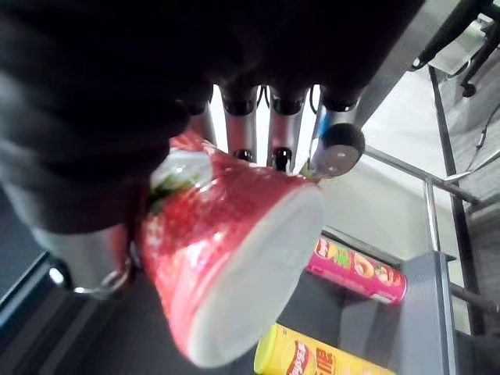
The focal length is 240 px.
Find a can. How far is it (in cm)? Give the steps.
Pixel: (365, 283)
Endpoints: (351, 290), (366, 256)
Span in pixels = √((366 - 351)² + (290 - 256)²) = 37 px
True span ≈ 6.3 cm
Depth = focal length × true span / span in pixels = 240 × 6.3 / 37 = 40.9 cm
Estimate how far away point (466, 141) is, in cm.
113.0
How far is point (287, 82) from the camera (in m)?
0.08
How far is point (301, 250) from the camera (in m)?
0.09
